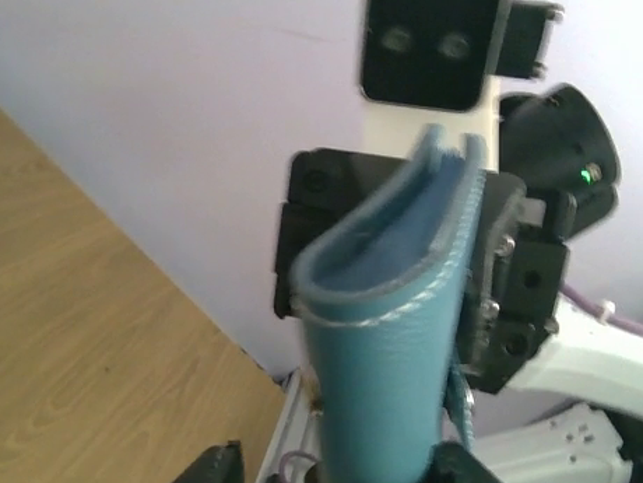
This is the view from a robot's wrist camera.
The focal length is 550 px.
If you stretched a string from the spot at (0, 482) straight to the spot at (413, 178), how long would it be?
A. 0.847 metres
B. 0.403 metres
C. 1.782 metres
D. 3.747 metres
B
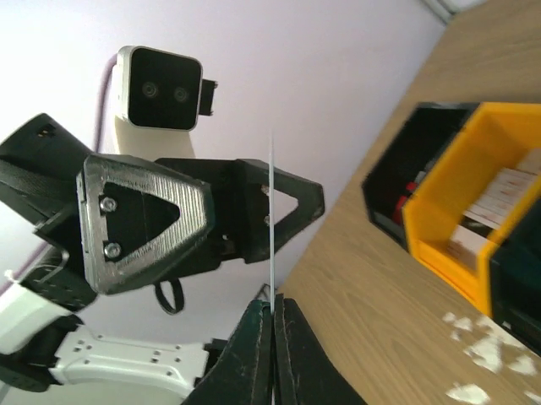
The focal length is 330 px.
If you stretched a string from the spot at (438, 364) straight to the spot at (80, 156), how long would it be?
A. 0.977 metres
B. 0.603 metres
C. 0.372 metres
C
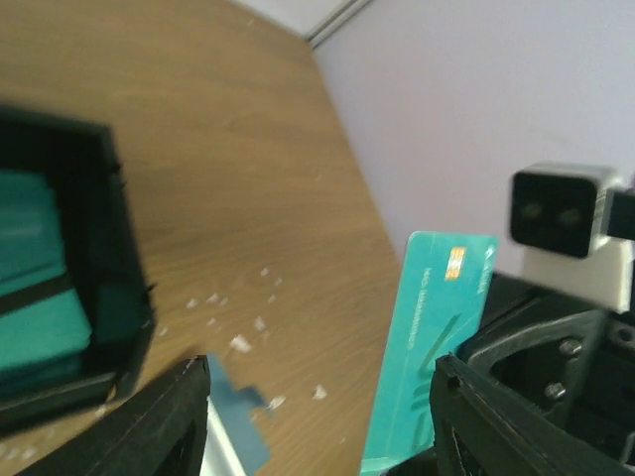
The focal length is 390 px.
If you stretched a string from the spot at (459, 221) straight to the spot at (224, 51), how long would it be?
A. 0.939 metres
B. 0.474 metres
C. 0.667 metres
B
